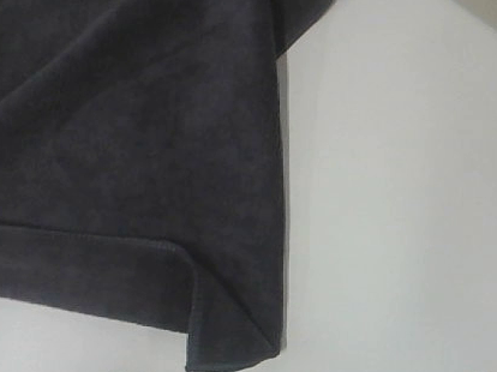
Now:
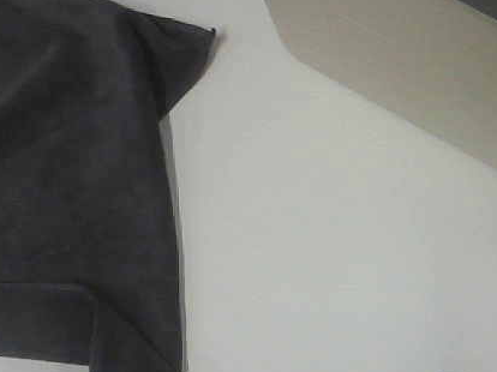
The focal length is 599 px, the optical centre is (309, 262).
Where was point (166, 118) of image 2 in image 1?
[283, 57]
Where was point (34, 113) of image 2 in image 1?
[133, 41]
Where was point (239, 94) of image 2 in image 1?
[371, 34]
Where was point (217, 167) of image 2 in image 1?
[338, 122]
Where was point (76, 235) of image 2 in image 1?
[174, 188]
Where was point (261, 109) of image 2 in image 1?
[396, 55]
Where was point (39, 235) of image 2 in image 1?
[133, 184]
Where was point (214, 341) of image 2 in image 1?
[319, 321]
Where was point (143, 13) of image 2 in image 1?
out of view
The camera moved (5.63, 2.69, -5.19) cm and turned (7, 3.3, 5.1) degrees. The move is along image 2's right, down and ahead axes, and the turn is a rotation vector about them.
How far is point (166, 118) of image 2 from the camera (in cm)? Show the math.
In image 1: (283, 57)
Lens distortion: small
Corrected for the turn = (283, 57) rotated by (-7, -3.3, -5.1) degrees = (235, 139)
Parallax in x = 235 - 166 = 69 px
Pixels from centre = 235 - 309 = -74 px
Depth = (focal length * move right - pixels from centre * move ahead) / parallax = (599 * 5.63 - (-74) * (-5.19)) / 69 = (3372.37 - 384.06) / 69 = 2988.31 / 69 = 43.3 cm
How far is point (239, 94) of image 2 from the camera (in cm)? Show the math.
In image 1: (371, 34)
Lens distortion: small
Corrected for the turn = (371, 34) rotated by (-7, -3.3, -5.1) degrees = (318, 112)
Parallax in x = 318 - 239 = 79 px
Pixels from centre = 318 - 309 = 9 px
Depth = (focal length * move right - pixels from centre * move ahead) / parallax = (599 * 5.63 - 9 * (-5.19)) / 79 = (3372.37 - (-46.71)) / 79 = 3419.08 / 79 = 43.3 cm
